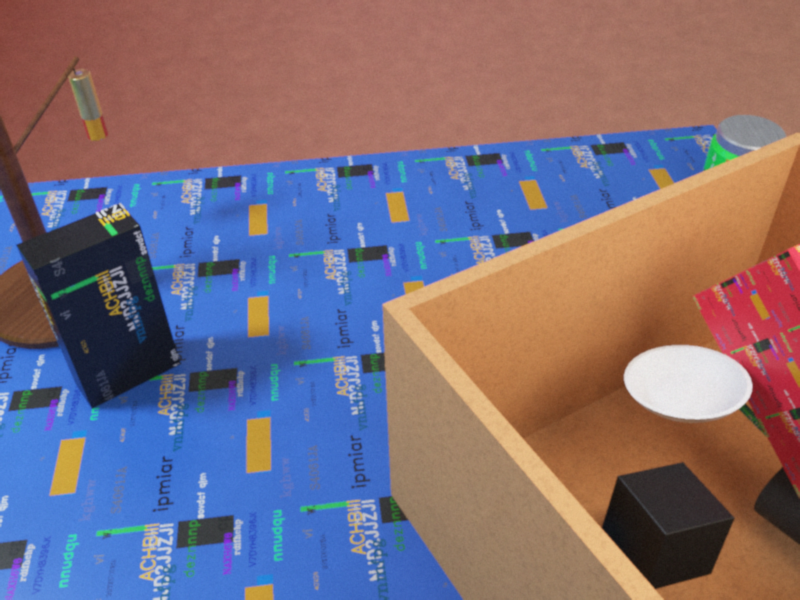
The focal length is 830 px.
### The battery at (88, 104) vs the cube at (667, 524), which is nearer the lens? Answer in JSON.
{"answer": "cube"}

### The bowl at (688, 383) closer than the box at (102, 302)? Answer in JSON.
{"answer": true}

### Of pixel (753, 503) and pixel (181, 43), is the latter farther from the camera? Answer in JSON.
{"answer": true}

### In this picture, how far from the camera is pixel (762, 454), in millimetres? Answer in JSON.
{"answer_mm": 719}

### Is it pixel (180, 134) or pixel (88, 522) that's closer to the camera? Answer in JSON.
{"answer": "pixel (88, 522)"}

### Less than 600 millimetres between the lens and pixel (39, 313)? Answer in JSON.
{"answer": false}

